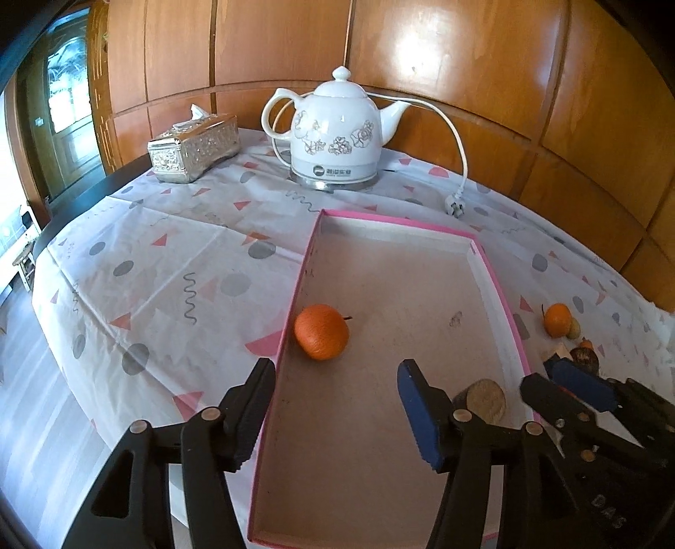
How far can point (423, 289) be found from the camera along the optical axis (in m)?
0.245

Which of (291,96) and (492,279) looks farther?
(291,96)

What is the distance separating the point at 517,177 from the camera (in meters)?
0.377

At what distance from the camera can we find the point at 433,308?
22.9 centimetres

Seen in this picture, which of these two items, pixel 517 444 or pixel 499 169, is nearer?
pixel 517 444

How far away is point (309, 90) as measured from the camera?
427 millimetres

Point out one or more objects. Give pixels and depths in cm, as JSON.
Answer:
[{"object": "silver tissue box", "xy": [194, 148], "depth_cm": 36.2}, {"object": "shallow pink-rimmed box", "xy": [498, 291], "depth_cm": 21.6}, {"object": "orange", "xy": [321, 332], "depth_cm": 16.3}, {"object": "white electric kettle", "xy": [335, 131], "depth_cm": 30.9}]

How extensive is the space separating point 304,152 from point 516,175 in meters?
0.401

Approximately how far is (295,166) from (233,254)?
0.205m

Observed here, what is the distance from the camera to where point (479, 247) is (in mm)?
261

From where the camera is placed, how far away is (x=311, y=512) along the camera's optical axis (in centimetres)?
11.5

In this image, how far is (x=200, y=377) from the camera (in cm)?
16.8

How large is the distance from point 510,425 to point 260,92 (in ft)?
2.388

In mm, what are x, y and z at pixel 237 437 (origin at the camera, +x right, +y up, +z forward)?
(-29, -42, 65)

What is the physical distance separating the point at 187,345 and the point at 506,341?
27.3 cm

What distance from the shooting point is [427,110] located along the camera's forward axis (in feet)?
1.216

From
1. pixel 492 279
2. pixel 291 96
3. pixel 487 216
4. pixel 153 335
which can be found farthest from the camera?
pixel 487 216

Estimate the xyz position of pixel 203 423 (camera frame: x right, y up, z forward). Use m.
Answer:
(-0.041, -0.040, 0.067)
